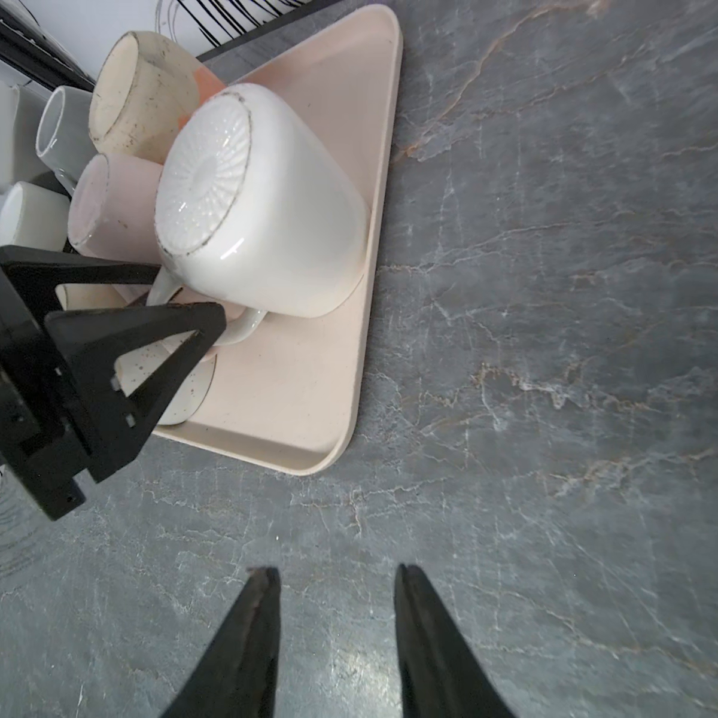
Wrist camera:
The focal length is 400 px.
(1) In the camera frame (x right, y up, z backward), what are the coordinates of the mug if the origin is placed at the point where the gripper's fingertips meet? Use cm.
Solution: (-2.5, 10.6, -7.1)
